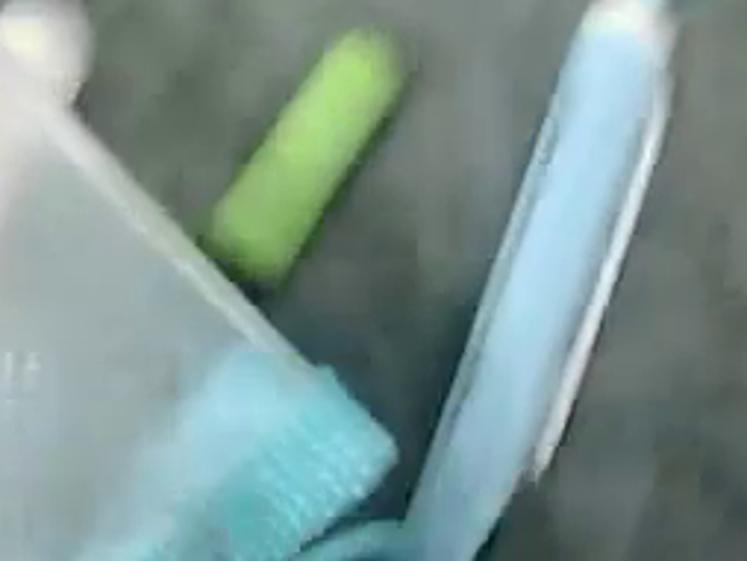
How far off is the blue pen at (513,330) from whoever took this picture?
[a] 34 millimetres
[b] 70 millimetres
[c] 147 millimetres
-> [c]
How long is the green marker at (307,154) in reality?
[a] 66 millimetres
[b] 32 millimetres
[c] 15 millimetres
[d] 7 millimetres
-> [b]
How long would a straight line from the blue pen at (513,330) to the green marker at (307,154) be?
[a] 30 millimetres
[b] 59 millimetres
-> [a]
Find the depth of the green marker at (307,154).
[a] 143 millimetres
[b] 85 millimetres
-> [a]
